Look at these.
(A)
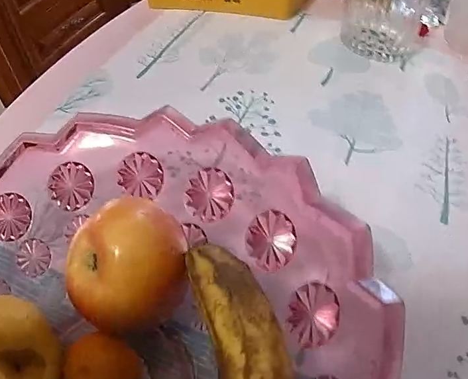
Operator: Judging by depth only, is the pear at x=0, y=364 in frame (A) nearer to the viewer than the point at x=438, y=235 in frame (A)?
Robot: Yes.
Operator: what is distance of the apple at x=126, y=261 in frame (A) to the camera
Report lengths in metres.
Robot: 0.165
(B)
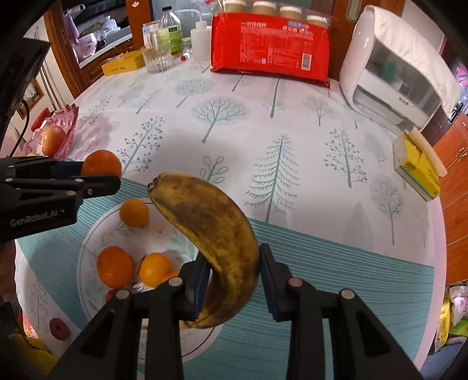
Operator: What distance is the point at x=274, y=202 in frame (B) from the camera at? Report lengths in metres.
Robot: 0.207
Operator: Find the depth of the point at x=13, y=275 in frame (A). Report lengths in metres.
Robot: 0.216
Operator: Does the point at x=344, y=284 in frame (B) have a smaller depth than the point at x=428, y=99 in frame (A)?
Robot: Yes.
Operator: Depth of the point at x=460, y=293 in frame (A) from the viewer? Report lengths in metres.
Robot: 0.215
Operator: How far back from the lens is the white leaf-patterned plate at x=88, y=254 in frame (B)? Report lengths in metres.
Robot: 0.166
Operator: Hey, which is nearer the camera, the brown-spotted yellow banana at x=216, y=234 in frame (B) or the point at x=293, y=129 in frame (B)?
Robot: brown-spotted yellow banana at x=216, y=234 in frame (B)
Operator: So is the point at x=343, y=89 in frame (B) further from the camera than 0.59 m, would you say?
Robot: No.
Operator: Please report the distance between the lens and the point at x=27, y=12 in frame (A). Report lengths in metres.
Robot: 1.057
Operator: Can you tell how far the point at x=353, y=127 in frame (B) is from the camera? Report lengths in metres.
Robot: 0.283
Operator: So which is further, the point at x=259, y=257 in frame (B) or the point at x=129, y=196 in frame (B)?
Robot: point at x=129, y=196 in frame (B)
